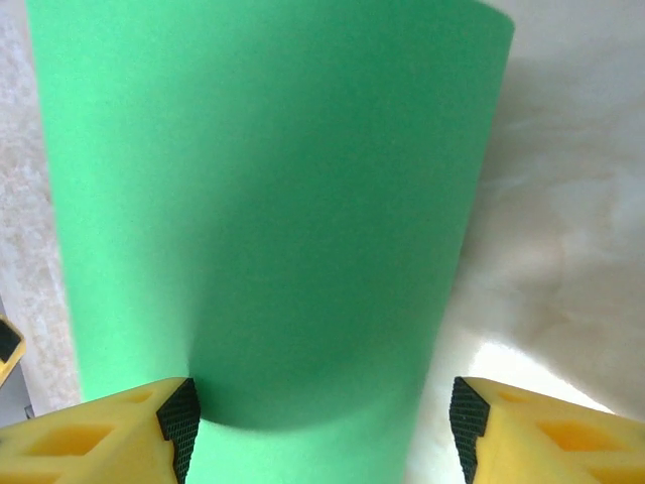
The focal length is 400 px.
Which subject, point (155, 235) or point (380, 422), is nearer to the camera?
point (155, 235)

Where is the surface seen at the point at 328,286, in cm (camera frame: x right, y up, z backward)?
(0.1, -0.9, -8.5)

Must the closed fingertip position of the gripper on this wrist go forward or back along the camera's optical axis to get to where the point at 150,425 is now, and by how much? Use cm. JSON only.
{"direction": "back", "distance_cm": 2.2}

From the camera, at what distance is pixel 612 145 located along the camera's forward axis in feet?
0.266

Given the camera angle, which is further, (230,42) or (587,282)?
(587,282)

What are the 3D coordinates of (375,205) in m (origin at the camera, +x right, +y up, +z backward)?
(0.011, 0.008, -0.080)

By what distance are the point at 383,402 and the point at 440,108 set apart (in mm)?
74

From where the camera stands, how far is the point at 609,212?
0.275 feet

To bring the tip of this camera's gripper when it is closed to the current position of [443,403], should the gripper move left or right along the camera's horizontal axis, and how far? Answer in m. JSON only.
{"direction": "right", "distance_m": 0.037}

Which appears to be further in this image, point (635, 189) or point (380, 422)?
point (380, 422)

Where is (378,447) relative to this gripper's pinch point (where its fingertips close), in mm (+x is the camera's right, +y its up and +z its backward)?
(15, -23, -20)

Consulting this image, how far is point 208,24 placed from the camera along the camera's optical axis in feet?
0.224

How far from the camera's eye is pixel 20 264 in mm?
411

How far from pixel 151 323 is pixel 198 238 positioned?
2.6 cm

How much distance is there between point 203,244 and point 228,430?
50 millimetres

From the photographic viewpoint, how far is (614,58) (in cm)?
7.8

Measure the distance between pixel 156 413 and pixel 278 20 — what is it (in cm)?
7.4

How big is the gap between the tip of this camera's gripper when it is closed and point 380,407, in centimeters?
2.1

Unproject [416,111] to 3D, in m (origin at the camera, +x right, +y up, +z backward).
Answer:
(0.018, 0.025, -0.075)

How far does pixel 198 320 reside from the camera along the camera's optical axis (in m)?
0.090

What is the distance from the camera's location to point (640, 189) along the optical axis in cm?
8.0

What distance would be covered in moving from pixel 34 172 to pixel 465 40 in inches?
13.95

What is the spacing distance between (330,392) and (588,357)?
0.203 ft

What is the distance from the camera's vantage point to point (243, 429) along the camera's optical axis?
0.327ft

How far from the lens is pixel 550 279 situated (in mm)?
94
